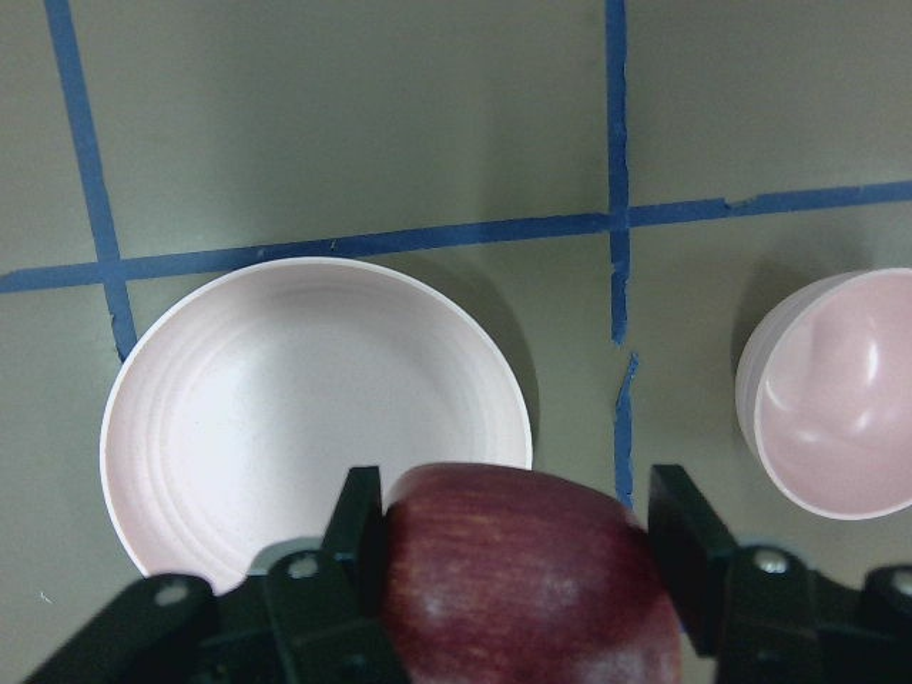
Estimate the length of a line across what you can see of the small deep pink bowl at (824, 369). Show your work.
Physical size ~ 11.2 cm
Opposite edges: (823, 280), (823, 515)
Size in the image = 515 - 280 = 235 px
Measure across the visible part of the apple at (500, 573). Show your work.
Physical size ~ 5.4 cm
Opposite edges: (388, 573), (656, 573)
Size in the image = 656 - 388 = 268 px
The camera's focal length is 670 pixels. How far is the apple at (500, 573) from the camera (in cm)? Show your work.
Depth = focal length * physical size / size in the image = 670 * 5.4 / 268 = 13.5 cm
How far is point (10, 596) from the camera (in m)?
0.34
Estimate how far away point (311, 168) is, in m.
0.31
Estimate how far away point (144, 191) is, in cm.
30.0
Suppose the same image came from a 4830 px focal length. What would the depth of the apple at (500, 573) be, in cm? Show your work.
Depth = focal length * physical size / size in the image = 4830 * 5.4 / 268 = 97.3 cm
